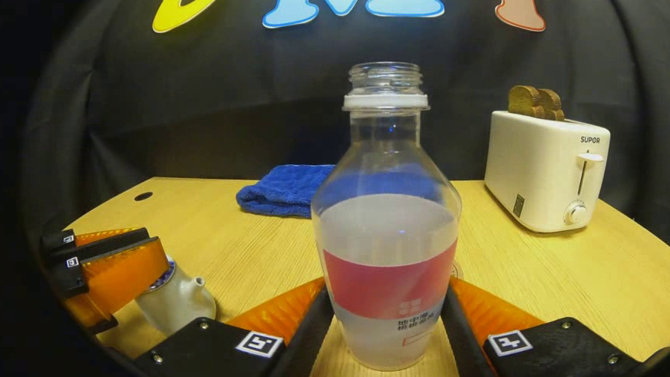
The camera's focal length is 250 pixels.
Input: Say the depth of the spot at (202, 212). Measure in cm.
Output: about 38.3 cm
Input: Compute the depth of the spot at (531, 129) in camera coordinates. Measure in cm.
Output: about 20.9 cm
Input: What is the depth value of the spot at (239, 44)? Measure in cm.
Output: about 39.2 cm
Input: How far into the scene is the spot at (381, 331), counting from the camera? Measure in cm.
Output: about 9.3 cm
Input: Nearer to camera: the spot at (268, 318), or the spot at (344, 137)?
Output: the spot at (268, 318)
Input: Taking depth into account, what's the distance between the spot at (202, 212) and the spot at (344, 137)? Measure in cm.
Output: about 30.4 cm
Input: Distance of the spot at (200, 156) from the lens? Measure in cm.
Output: about 52.4 cm
